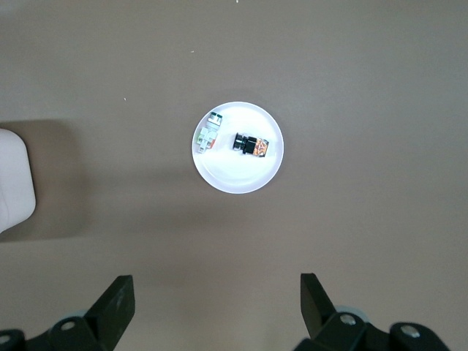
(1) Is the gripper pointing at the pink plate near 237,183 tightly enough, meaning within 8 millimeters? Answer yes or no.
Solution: No.
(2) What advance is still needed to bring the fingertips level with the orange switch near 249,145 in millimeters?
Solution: 407 millimeters.
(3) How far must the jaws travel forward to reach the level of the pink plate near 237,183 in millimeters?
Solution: 434 millimeters.
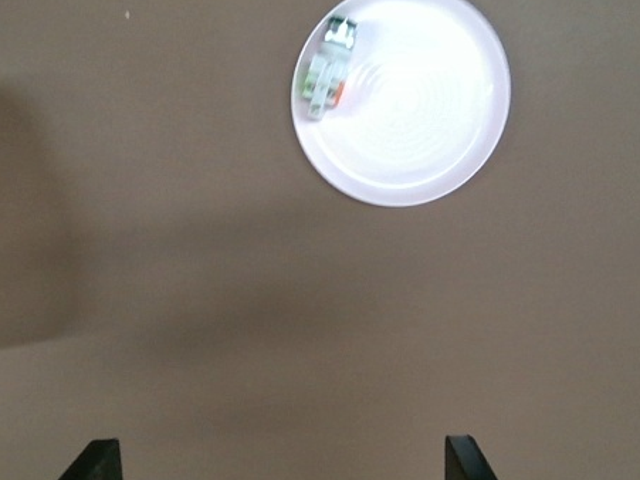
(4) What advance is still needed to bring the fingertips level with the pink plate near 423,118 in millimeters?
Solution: 339 millimeters.
